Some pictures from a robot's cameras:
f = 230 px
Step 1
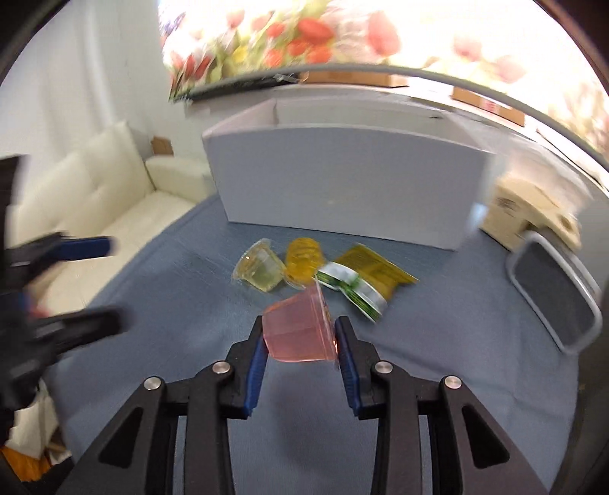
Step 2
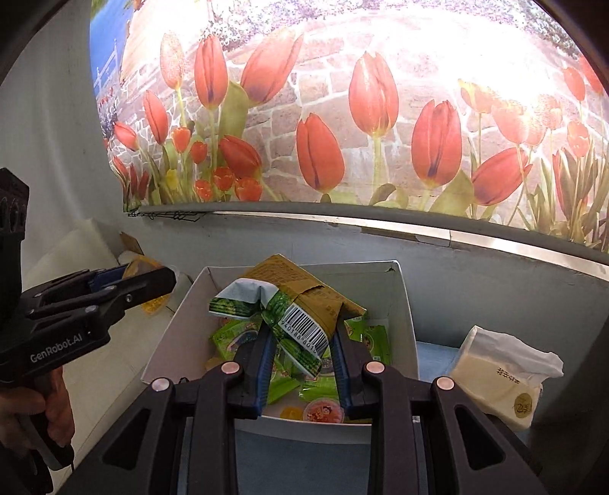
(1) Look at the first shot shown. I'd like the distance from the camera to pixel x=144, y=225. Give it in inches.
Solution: 31.0 in
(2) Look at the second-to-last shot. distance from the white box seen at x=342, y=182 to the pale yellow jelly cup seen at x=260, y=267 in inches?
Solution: 4.3 in
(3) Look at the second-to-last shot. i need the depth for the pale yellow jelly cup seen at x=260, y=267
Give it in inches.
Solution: 7.8 in
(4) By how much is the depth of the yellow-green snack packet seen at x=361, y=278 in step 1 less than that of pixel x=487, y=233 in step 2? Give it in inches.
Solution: 1.3 in
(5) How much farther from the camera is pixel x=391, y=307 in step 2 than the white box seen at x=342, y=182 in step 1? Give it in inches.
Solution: 4.0 in
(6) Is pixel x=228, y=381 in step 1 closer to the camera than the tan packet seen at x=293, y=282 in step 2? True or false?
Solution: true
